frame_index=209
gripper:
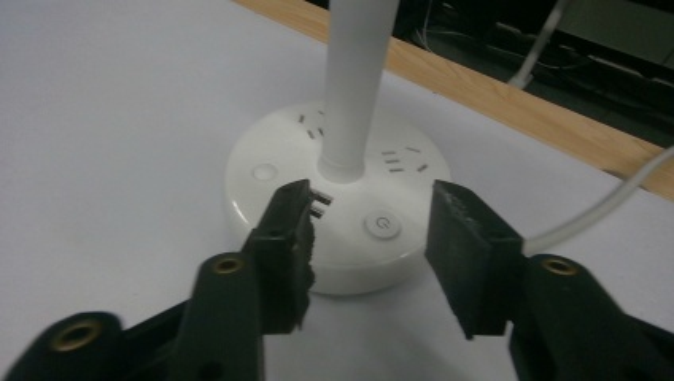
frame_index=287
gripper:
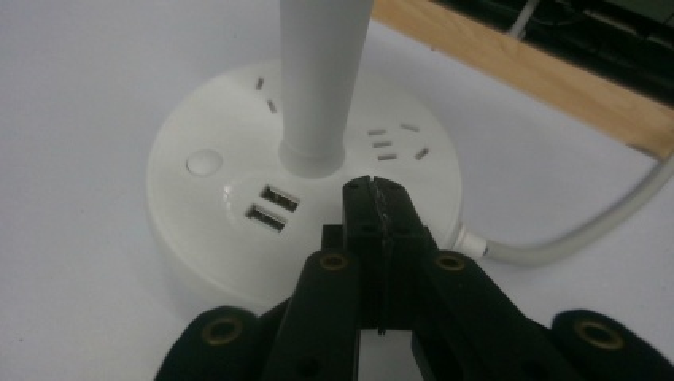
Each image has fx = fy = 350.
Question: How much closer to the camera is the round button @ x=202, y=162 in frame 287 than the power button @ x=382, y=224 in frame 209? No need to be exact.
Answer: 3 cm

